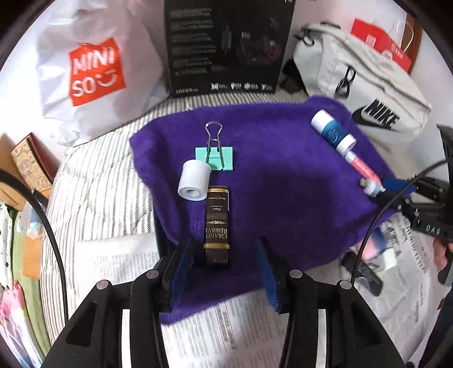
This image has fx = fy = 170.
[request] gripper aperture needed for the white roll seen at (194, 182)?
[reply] 27 mm
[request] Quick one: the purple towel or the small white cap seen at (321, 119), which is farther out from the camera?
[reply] the small white cap
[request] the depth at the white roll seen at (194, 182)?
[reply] 156 mm
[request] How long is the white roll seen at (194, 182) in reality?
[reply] 40 mm
